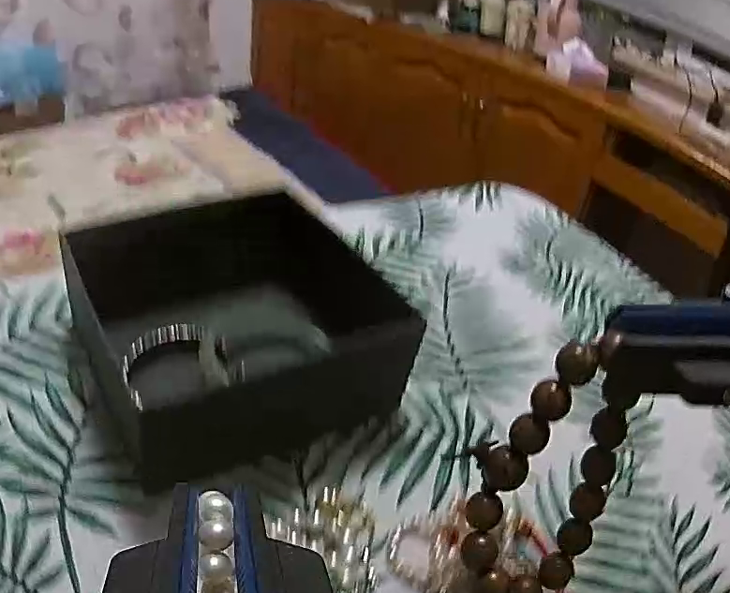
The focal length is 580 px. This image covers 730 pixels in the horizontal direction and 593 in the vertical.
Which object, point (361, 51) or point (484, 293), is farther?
point (361, 51)

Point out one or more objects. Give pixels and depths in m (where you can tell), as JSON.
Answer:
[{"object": "open black box", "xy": [275, 377], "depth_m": 0.203}, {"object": "wooden bead bracelet", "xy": [546, 461]}]

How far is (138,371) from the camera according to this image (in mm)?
253

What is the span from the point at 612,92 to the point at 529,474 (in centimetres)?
145.6

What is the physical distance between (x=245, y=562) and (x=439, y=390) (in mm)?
211

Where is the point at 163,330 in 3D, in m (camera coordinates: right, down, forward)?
(-0.098, 0.016, 0.269)

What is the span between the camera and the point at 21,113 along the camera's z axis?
4.986ft

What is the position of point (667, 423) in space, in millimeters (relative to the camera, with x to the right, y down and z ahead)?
(187, 68, 309)

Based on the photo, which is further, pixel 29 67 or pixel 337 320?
pixel 29 67

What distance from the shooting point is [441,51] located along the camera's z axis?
5.073 ft

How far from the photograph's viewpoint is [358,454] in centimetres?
24.8

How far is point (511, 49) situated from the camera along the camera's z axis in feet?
5.285

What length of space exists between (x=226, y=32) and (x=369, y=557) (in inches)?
89.67

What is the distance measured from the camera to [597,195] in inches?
53.60

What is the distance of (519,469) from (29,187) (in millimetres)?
1076

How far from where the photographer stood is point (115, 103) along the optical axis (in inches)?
75.56

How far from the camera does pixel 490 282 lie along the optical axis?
38.5cm

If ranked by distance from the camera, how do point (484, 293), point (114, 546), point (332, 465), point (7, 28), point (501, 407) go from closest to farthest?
point (114, 546) → point (332, 465) → point (501, 407) → point (484, 293) → point (7, 28)
